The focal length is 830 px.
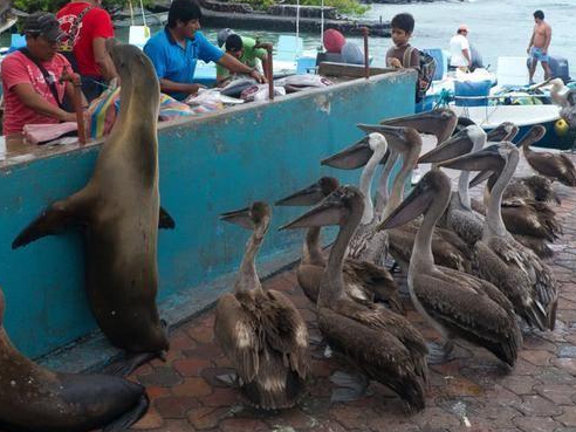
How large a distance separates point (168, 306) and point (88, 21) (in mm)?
2464

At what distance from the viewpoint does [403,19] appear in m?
10.1

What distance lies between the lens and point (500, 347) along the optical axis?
5448 millimetres

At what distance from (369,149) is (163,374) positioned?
286 centimetres

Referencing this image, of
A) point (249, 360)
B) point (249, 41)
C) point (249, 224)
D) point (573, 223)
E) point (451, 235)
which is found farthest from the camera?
point (249, 41)

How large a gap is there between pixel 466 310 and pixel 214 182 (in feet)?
7.40

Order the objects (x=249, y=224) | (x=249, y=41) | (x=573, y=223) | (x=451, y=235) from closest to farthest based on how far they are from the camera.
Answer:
(x=249, y=224), (x=451, y=235), (x=573, y=223), (x=249, y=41)

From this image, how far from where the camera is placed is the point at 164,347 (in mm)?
5569

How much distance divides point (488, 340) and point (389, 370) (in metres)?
0.93

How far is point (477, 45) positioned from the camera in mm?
46652

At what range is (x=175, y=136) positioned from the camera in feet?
19.8

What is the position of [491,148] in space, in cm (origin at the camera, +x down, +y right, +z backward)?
(-57, 169, -699)

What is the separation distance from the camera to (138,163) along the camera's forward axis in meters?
5.24

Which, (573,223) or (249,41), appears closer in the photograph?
(573,223)

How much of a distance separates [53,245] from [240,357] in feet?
4.74

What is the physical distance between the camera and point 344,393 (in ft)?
17.2

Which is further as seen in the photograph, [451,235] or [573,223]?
[573,223]

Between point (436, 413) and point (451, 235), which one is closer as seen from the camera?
point (436, 413)

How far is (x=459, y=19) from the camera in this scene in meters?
63.1

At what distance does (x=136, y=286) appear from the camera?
5320 mm

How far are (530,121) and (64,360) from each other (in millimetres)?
13492

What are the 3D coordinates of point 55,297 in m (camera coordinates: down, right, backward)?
(0.53, -1.50, -5.31)

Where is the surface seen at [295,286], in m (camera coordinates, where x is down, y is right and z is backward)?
(0.60, 0.06, -7.03)
